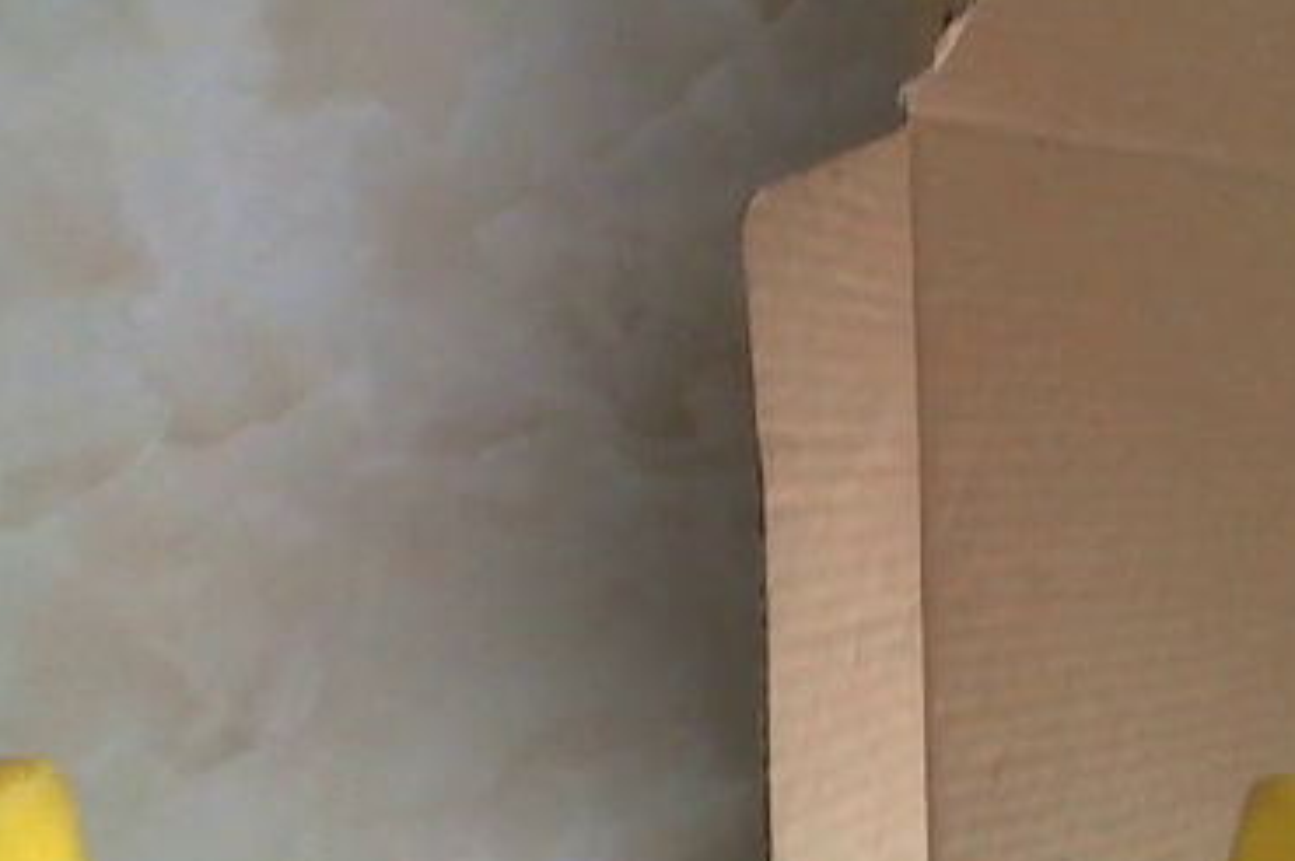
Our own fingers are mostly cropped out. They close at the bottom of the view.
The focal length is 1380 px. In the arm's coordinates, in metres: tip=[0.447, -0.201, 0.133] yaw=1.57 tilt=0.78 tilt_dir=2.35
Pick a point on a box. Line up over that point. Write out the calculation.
Box: pixel (1195, 474)
Where the gripper would land: (176, 628)
Offset right in the picture ≈ 0.159 m
Offset up in the picture ≈ 0.019 m
Picture right, in the arm's axes = (cos(yaw), sin(yaw)) = (cos(1.57), sin(1.57)) = (0.001, 1.000)
Picture up, in the arm's axes = (-sin(yaw), cos(yaw)) = (-1.000, 0.001)
Move = offset right × picture right + offset up × picture up = 0.159 × (0.001, 1.000) + 0.019 × (-1.000, 0.001) = (-0.019, 0.159) m
Target = tip + move = (0.447, -0.201) + (-0.019, 0.159) = (0.428, -0.042) m
Length of the move = √((-0.019)² + 0.159²) = 0.160 m
Lined up to begin with (within 0.02 m)? 0.160 ≥ 0.02, so no
